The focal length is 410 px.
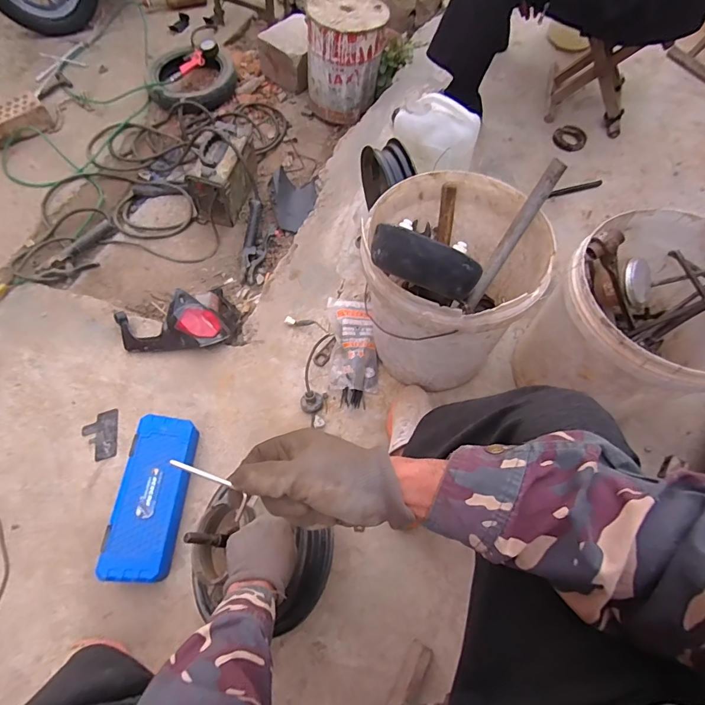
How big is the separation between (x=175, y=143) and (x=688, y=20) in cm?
158.4

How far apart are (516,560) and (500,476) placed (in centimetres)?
7.6

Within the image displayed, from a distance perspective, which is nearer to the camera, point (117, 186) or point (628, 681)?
point (628, 681)

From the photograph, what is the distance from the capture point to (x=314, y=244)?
1.191 meters

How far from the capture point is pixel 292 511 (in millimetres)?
326

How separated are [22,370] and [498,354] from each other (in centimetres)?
120.1

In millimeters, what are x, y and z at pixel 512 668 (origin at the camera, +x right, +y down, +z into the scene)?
(149, 294, 383)

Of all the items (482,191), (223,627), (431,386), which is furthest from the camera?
(431,386)

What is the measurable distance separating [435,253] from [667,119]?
1376 millimetres

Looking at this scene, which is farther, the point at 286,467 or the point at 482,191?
the point at 482,191

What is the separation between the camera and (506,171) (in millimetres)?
1160

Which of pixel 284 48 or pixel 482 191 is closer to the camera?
pixel 482 191

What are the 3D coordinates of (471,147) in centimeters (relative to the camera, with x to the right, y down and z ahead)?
(28.1, -48.6, 97.7)

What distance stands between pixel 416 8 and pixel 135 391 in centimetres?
184.8

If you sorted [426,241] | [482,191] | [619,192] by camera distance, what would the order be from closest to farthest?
[426,241] < [482,191] < [619,192]

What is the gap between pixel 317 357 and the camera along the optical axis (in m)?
0.982

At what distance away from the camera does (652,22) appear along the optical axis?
41.41 inches

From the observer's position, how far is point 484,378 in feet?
3.178

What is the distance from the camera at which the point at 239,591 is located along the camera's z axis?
1.624ft

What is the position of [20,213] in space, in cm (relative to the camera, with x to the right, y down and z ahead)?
(-109.1, -45.8, 135.5)

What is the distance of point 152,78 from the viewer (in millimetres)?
1575

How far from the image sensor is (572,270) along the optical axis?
2.204 feet

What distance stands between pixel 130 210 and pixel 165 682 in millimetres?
1416
